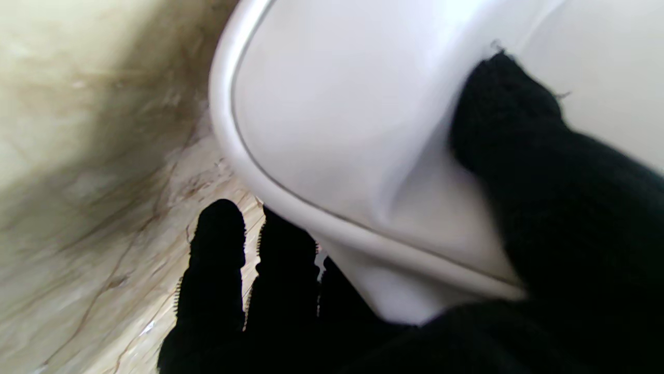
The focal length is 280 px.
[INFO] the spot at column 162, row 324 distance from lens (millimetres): 157
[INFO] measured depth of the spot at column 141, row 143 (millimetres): 76
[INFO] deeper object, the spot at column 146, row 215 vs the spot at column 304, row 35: spot at column 146, row 215
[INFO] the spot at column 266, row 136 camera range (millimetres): 62
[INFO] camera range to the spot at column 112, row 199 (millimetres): 78
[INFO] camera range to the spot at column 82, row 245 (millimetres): 78
